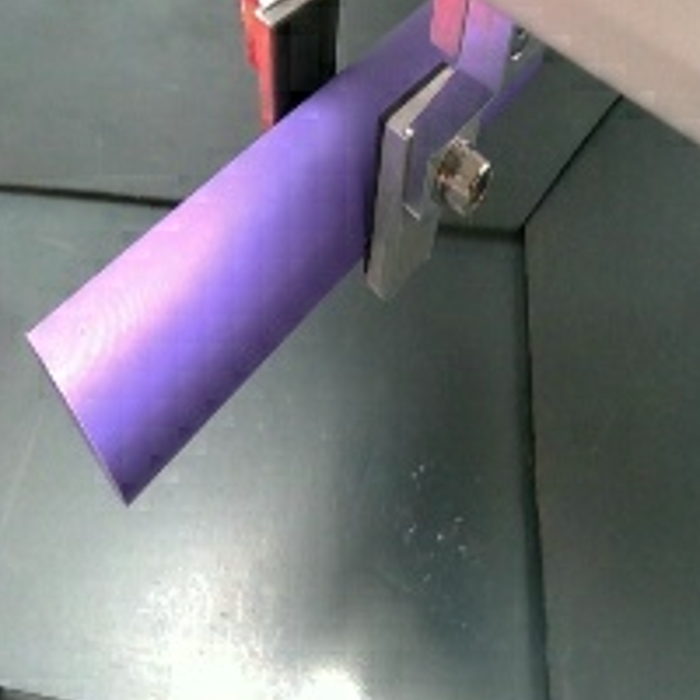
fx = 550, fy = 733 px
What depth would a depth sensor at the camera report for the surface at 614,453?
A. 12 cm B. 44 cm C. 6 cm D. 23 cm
D
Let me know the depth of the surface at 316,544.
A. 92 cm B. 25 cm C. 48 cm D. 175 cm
B
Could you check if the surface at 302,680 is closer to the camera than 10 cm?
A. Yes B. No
B
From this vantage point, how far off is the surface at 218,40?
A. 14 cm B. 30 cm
B
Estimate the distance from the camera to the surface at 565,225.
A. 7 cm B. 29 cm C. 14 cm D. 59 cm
B
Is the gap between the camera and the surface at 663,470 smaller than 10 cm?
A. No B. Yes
A
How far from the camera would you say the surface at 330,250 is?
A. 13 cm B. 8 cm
A
